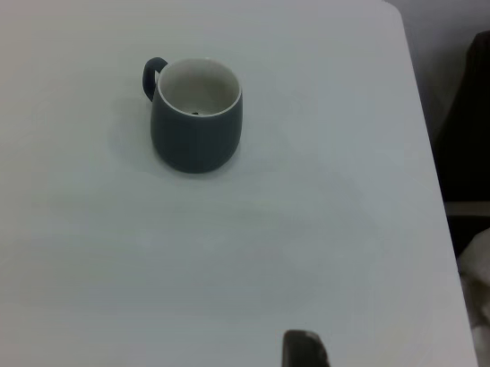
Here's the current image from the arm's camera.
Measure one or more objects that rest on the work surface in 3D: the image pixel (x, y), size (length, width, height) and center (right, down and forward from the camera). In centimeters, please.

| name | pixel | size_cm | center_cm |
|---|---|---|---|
| dark gray mug | [156, 70] | [10.2, 8.6, 8.6] | [-5.2, -7.2, 54.3] |

